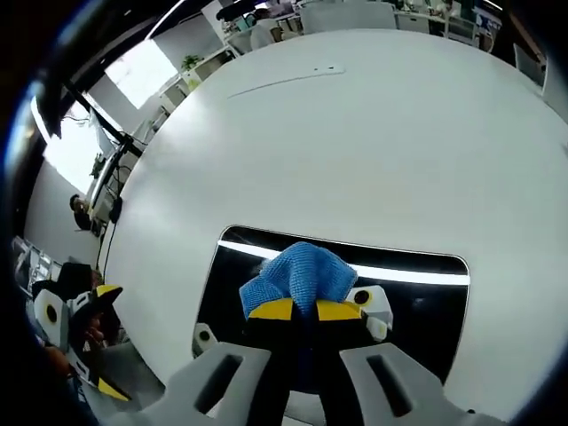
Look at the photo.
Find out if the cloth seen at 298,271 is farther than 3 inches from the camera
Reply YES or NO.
YES
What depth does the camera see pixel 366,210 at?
Its depth is about 6.0 inches.
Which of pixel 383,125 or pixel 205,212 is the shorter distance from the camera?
That's pixel 383,125.
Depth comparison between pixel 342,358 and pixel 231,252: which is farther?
Pixel 231,252 is further away.
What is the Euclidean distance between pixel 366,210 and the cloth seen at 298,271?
Around 3.3 inches, point to point.
